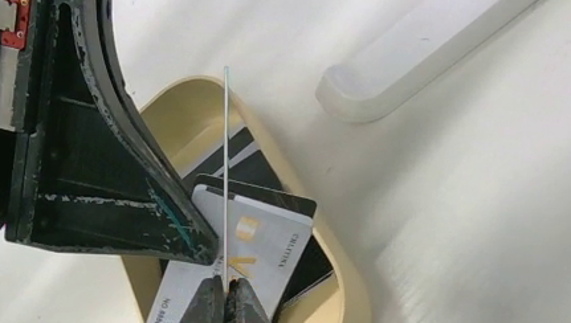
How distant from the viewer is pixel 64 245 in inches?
8.72

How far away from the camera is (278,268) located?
26.4cm

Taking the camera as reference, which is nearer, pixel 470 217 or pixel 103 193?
pixel 103 193

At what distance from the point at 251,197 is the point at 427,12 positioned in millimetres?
133

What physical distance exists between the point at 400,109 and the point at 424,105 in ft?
0.040

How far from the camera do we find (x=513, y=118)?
279 mm

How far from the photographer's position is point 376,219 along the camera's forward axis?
288mm

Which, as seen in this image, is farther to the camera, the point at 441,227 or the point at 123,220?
the point at 441,227

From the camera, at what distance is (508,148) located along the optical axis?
274 mm

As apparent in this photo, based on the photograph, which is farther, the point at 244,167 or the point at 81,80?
the point at 244,167

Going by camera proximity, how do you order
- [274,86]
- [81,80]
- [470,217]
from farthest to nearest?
[274,86], [470,217], [81,80]

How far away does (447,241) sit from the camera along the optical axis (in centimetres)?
26.7

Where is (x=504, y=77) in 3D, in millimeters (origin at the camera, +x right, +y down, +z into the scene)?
(103, -39, 289)

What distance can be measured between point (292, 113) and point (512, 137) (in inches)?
4.74

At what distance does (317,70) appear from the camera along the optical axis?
344 mm

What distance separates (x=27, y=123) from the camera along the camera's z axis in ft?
0.633

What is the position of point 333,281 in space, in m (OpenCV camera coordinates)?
(0.023, 0.059, 0.279)

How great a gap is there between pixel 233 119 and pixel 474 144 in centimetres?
13.6

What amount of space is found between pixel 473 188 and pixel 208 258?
12.6cm

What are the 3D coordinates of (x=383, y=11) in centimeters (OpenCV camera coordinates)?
(5.4, -8.3, 34.0)

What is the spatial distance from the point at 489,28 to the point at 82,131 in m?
0.201

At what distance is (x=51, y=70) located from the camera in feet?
0.638

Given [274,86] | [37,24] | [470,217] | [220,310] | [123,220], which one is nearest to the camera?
[220,310]
